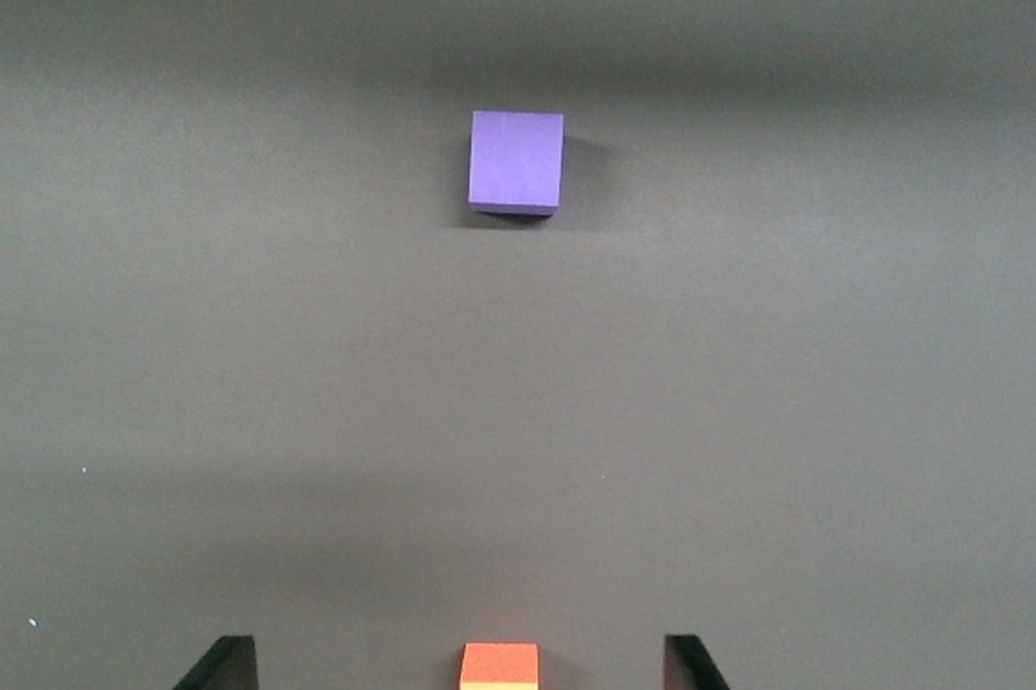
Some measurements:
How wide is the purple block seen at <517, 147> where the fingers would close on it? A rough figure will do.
6 centimeters
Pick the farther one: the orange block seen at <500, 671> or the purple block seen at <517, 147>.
the orange block
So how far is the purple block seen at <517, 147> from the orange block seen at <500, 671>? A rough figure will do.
40 centimeters
